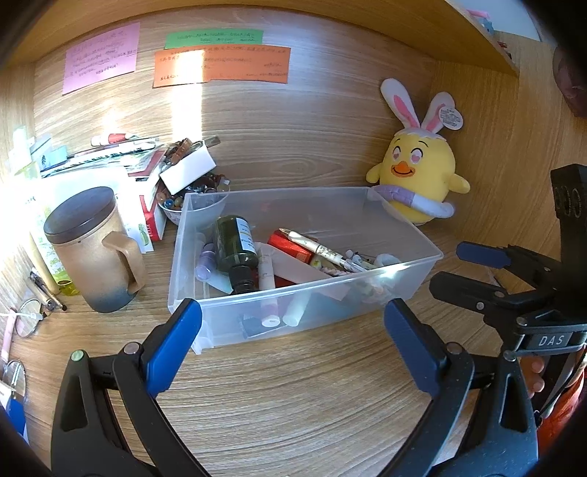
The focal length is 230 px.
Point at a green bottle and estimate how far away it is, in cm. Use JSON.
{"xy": [237, 257], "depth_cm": 20.4}
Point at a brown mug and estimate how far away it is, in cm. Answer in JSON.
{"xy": [102, 260], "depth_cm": 15.0}
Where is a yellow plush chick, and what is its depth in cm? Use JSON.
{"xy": [416, 168], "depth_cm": 32.2}
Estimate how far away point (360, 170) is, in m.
0.44
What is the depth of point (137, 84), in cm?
21.5
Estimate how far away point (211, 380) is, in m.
0.15
